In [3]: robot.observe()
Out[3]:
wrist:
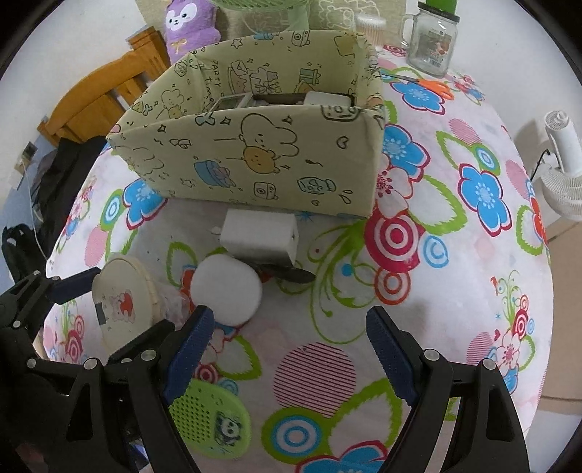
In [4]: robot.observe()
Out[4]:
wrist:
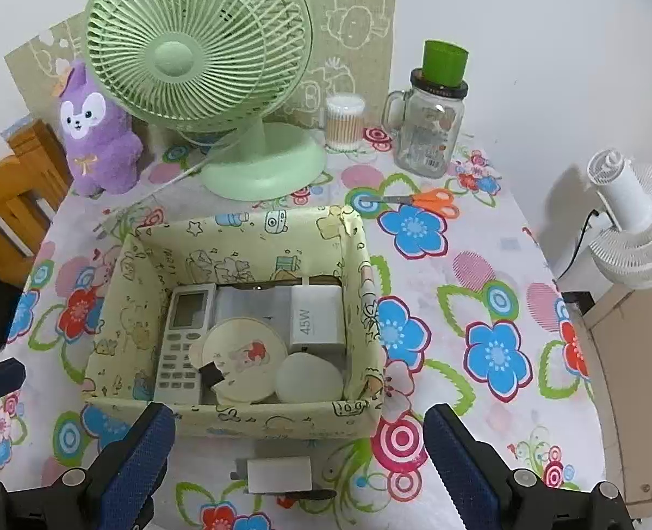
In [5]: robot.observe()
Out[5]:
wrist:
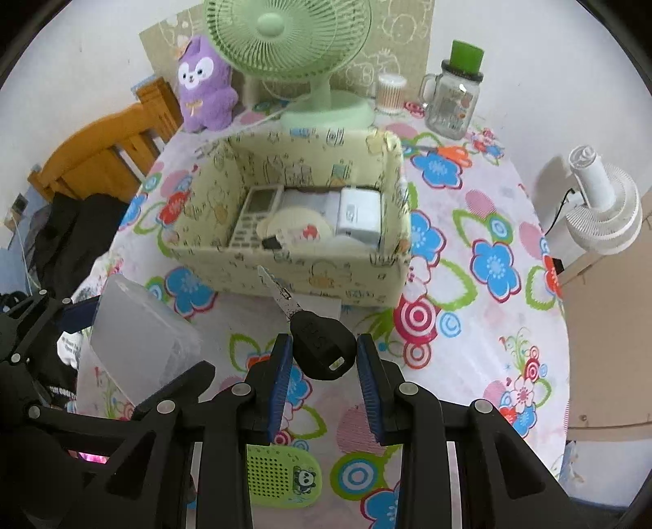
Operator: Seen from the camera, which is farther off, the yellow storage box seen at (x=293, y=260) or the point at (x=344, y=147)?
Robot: point at (x=344, y=147)
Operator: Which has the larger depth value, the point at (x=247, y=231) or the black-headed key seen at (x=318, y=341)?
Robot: point at (x=247, y=231)
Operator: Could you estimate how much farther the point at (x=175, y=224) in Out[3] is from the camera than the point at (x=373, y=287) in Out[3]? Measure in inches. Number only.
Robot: 1.6
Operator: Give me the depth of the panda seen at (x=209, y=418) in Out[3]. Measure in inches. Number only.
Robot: 4.9
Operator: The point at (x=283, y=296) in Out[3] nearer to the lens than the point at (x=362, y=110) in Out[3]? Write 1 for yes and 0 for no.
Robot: 0
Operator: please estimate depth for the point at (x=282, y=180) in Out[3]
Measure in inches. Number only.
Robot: 5.2
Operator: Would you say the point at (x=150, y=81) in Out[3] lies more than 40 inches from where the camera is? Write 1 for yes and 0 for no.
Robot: 0
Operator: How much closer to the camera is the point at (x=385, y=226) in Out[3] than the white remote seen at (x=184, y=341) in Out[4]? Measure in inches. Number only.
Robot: 3.8
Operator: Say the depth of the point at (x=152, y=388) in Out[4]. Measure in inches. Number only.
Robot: 9.5
